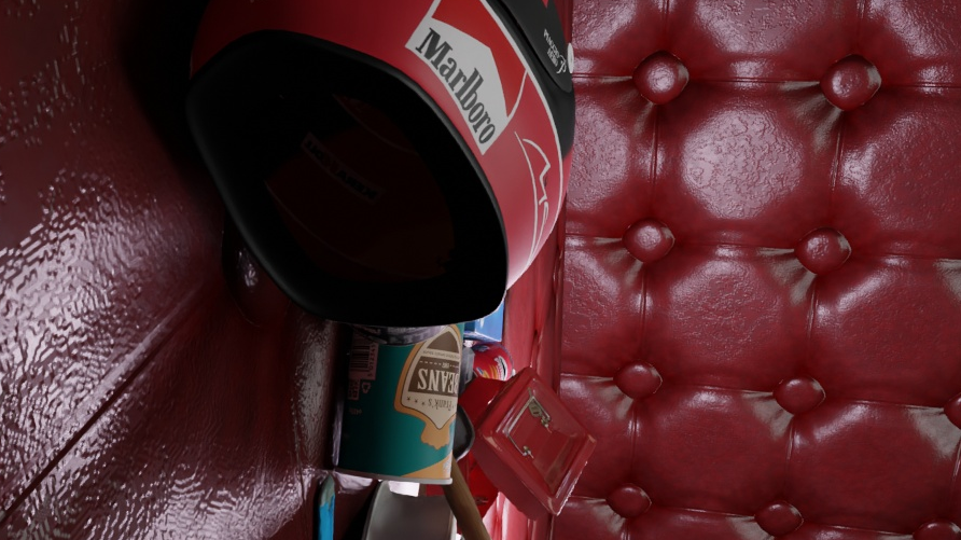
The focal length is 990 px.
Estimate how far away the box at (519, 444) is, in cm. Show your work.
Endpoints: (472, 382), (568, 498)
Actual span ≈ 16.7 cm
Span in the image = √((568 - 472)² + (498 - 382)²) = 151 px
Depth = focal length · actual span / span in the image = 990 · 16.7 / 151 = 109.5 cm
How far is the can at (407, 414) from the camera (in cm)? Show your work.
Endpoints: (433, 327), (433, 484)
Actual span ≈ 13.4 cm
Span in the image = 484 - 327 = 157 px
Depth = focal length · actual span / span in the image = 990 · 13.4 / 157 = 84.5 cm
